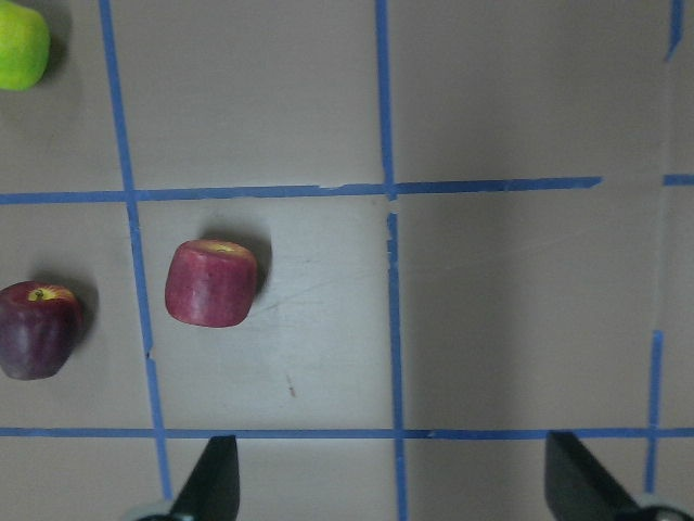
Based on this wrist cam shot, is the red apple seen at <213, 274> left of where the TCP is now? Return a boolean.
true
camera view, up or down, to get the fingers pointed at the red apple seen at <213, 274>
up
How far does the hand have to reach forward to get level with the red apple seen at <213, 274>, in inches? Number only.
10.0
